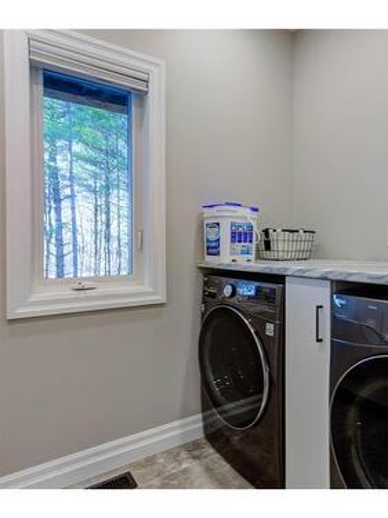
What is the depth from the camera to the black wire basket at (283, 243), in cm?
189.5
